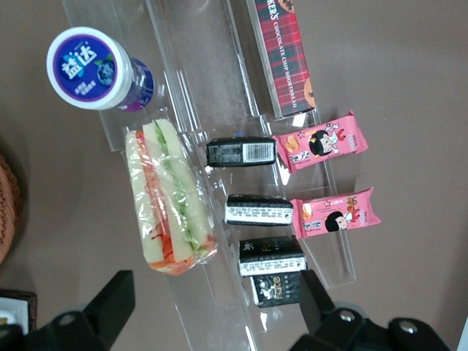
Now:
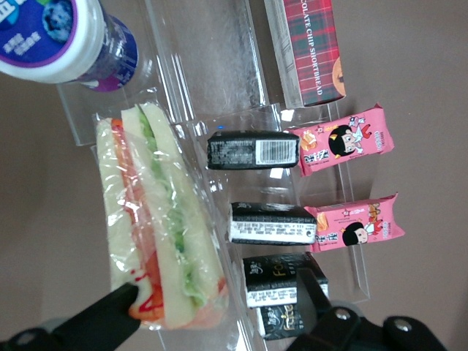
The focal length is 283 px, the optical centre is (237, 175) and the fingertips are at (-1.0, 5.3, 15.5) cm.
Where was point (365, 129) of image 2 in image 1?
[340, 133]
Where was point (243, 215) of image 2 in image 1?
[234, 202]
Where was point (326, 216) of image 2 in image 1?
[310, 207]
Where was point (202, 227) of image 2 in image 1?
[197, 201]
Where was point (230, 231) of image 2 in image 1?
[225, 214]
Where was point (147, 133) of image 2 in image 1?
[161, 140]
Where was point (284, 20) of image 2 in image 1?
[264, 51]
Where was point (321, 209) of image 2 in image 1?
[306, 201]
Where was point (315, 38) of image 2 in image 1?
[289, 63]
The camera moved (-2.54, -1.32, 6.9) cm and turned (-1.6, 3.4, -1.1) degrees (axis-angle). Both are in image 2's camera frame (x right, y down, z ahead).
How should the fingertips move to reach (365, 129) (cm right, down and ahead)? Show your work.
Match in image 1: (340, 133)
Lens distortion: small
Corrected for the turn = (340, 133) rotated by (1.6, -3.4, 1.1) degrees = (323, 128)
Parallax in x = 323 - 365 = -42 px
Pixels from centre = 323 - 237 = 86 px
Depth = (focal length * move right - pixels from centre * move ahead) / parallax = (283 * (-2.54) - 86 * 6.9) / (-42) = (-718.82 - 593.4) / (-42) = -1312.22 / (-42) = 31.2 cm
Right of the camera ~ 14.3 cm
Down from the camera ~ -5.1 cm
Offset = (right, down, depth) - fingertips = (14.3, -5.1, 31.2) - (-1.0, 5.3, 15.5) = (15.3, -10.4, 15.7) cm
Would closing now pinch that exact spot? no
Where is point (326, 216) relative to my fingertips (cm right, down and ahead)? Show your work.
Match in image 1: (310, 207)
Lens distortion: small
Corrected for the turn = (310, 207) rotated by (1.6, -3.4, 1.1) degrees = (292, 200)
Parallax in x = 292 - 326 = -34 px
Pixels from centre = 292 - 237 = 55 px
Depth = (focal length * move right - pixels from centre * move ahead) / parallax = (283 * (-2.54) - 55 * 6.9) / (-34) = (-718.82 - 379.5) / (-34) = -1098.32 / (-34) = 32.3 cm
Right of the camera = (x - centre x) * depth / focal length = (326 - 237) * 32.3 / 283 = 10.2 cm
Down from the camera = (y - centre y) * depth / focal length = (216 - 175) * 32.3 / 283 = 4.7 cm
Offset = (right, down, depth) - fingertips = (10.2, 4.7, 32.3) - (-1.0, 5.3, 15.5) = (11.2, -0.6, 16.8) cm
Would closing now pinch that exact spot? no
